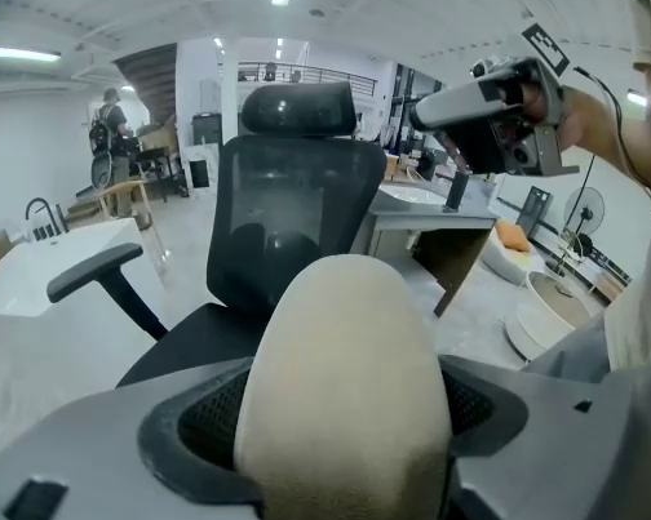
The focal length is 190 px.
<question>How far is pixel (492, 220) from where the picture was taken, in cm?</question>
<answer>approximately 77.2 cm</answer>
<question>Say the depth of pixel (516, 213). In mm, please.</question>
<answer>approximately 2689 mm</answer>
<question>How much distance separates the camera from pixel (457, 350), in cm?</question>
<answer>approximately 96.8 cm</answer>
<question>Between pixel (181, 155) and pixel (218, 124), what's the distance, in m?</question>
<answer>approximately 0.832 m</answer>
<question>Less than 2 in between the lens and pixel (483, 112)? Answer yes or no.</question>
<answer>no</answer>
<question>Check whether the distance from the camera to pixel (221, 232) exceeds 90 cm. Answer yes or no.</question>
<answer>no</answer>
